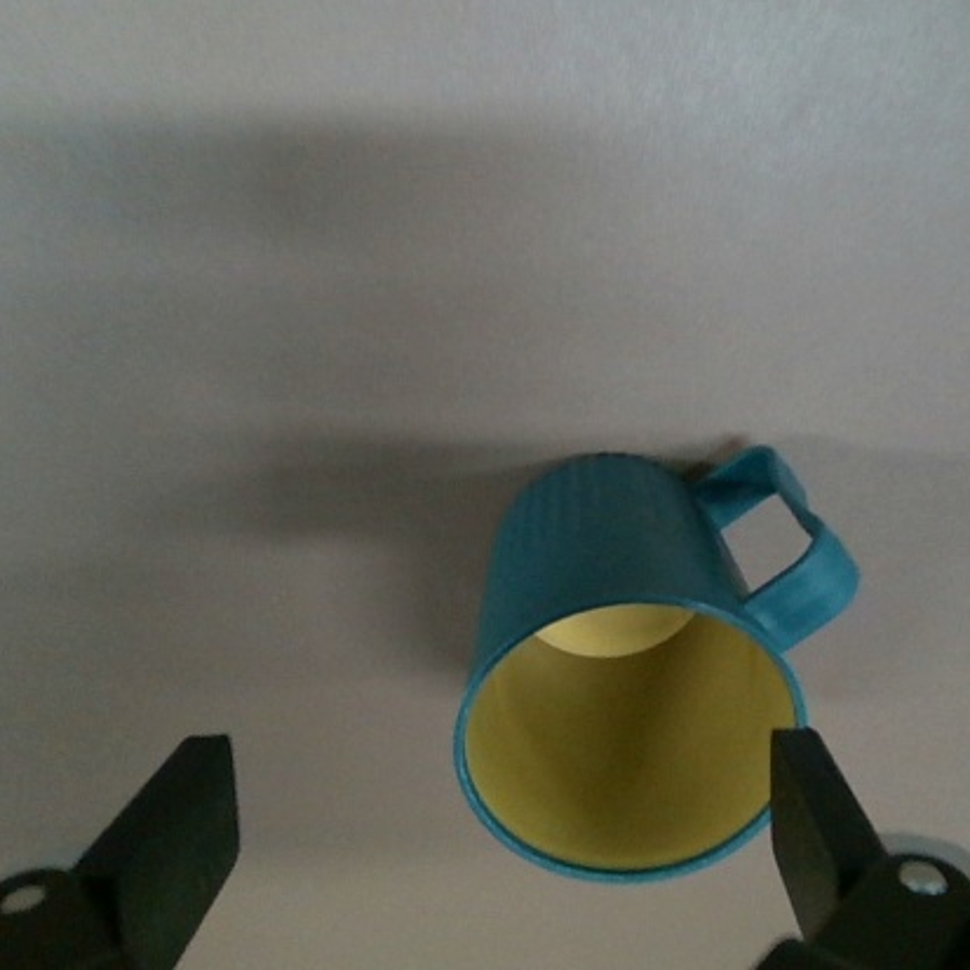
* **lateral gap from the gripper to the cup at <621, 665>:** right by 3.0 centimetres
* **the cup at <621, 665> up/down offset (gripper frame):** down by 4.3 centimetres
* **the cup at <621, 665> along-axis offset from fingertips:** 13.8 centimetres
